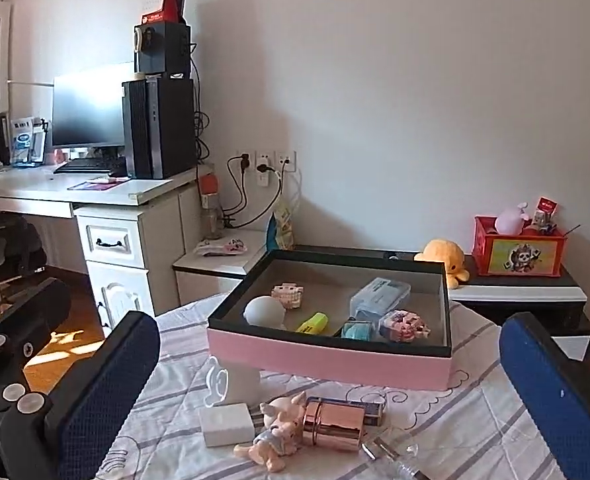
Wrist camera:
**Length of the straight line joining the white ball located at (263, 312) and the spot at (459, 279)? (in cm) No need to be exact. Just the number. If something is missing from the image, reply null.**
102

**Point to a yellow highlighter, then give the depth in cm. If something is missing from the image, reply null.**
(311, 322), 54 centimeters

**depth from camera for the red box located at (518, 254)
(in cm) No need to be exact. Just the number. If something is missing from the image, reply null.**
130

